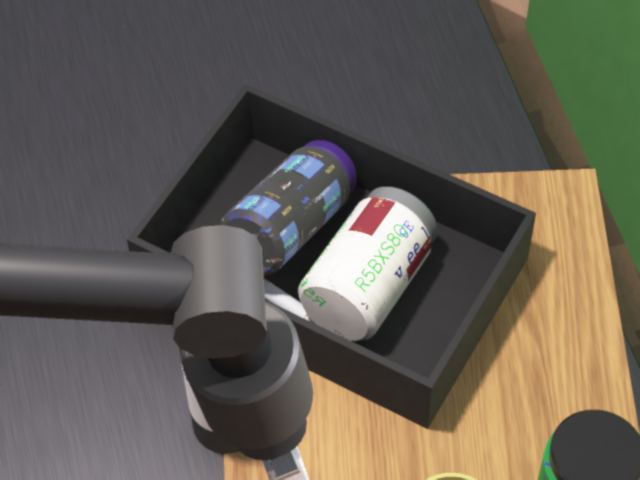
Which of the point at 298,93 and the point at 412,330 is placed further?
the point at 298,93

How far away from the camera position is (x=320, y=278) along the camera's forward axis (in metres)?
1.349

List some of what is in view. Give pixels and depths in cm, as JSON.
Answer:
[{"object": "jar", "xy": [368, 264], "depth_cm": 135.5}]

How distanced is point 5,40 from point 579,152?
1075 mm

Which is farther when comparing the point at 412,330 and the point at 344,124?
the point at 344,124

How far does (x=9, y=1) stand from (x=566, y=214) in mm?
615

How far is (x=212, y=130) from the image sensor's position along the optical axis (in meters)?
1.449

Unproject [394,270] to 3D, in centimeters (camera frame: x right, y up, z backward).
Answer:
(6.4, -2.6, -136.8)

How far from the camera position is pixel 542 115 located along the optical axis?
8.037 feet

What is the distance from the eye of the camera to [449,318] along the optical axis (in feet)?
4.658

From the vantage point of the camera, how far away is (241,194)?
1.497 m

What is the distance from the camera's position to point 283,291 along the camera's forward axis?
142.4cm

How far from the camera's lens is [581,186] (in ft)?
4.926

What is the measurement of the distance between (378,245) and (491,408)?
6.78 inches

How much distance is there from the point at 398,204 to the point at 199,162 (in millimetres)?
189

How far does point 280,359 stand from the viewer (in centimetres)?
95.7

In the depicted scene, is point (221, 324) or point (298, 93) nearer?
point (221, 324)

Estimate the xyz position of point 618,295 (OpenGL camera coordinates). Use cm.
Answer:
(42.8, -8.0, -226.9)
